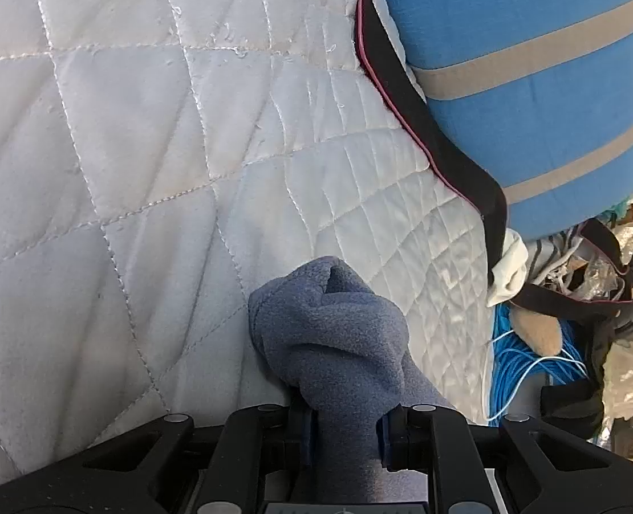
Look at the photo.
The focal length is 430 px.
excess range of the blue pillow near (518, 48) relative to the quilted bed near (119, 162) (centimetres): 25.5
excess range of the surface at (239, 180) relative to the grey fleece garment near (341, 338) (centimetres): 2.5
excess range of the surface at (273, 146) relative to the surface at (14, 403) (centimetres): 9.6
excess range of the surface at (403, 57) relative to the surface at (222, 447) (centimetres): 27.6
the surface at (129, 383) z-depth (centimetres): 9.1
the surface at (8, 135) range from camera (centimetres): 6.9
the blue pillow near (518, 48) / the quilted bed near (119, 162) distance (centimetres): 40.0
